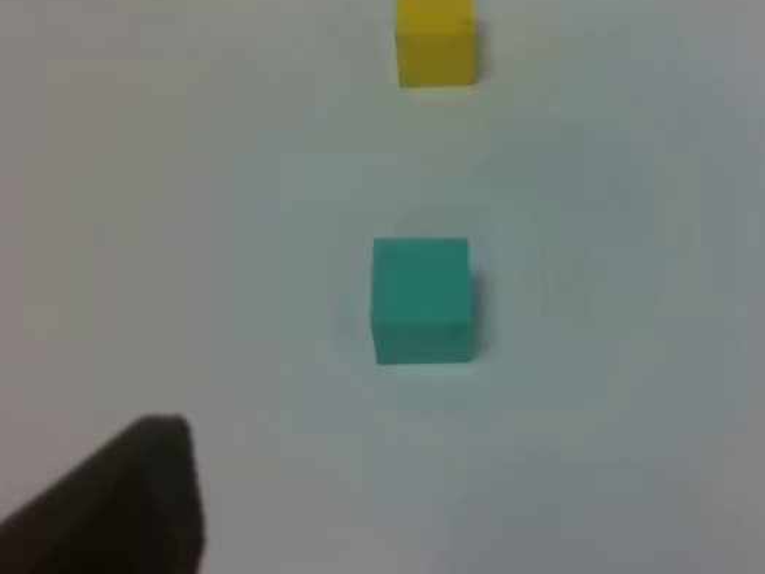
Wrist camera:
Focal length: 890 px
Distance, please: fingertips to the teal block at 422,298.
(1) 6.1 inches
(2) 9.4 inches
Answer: (2) 9.4 inches
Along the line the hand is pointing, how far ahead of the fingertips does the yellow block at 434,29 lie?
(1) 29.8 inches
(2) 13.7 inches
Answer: (2) 13.7 inches
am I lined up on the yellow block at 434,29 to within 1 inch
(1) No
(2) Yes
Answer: (2) Yes
